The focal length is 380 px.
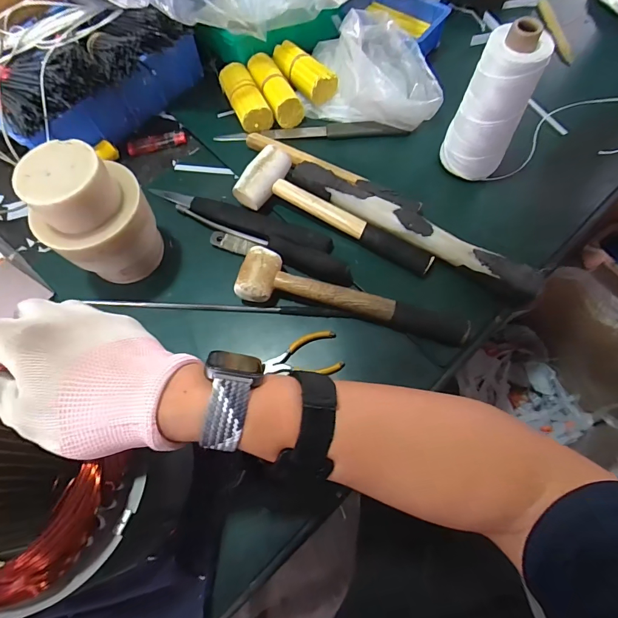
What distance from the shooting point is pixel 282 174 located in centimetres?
49.8

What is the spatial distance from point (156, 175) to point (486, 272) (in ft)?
1.512

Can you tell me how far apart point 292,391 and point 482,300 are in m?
0.312

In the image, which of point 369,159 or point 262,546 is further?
point 369,159

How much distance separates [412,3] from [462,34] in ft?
0.397

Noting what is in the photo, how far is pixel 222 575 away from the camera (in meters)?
0.347

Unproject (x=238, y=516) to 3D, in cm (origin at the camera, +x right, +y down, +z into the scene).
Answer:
(-6.6, 19.6, 35.9)

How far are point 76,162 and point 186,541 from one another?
1.194 ft

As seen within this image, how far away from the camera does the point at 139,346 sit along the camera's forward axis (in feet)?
0.806

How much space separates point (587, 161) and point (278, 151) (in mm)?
413

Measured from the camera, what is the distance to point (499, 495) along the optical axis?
9.07 inches

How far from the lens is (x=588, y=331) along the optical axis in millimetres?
837

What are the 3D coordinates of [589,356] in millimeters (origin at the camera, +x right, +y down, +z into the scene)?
(639, 107, 870)

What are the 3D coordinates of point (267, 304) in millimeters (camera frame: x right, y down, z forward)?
(-50, -6, 462)

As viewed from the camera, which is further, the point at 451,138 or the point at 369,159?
the point at 369,159

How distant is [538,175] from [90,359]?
0.562 metres

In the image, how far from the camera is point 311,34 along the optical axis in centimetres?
63.1

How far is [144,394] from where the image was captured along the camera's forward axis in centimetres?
20.9

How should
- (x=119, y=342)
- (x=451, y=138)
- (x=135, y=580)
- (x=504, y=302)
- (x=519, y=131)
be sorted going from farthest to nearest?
(x=519, y=131) → (x=451, y=138) → (x=504, y=302) → (x=135, y=580) → (x=119, y=342)

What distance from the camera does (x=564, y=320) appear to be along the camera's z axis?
0.895 m

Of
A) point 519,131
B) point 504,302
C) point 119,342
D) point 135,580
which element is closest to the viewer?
point 119,342

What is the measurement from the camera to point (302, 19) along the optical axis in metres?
0.548

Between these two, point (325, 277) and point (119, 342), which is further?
point (325, 277)
